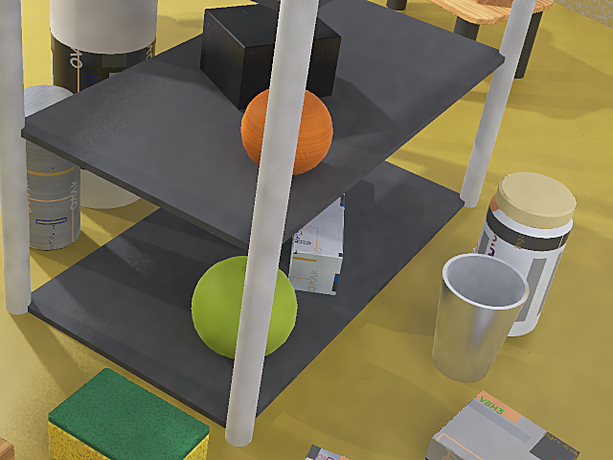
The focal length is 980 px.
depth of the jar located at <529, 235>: 29.7 inches
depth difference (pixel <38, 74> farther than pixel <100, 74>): 10.4 inches
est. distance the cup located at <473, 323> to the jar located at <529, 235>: 3.4 inches
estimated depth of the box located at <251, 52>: 28.0 inches
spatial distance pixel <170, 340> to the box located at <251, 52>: 9.0 inches
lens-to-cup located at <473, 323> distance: 28.6 inches
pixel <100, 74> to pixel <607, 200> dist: 21.3 inches
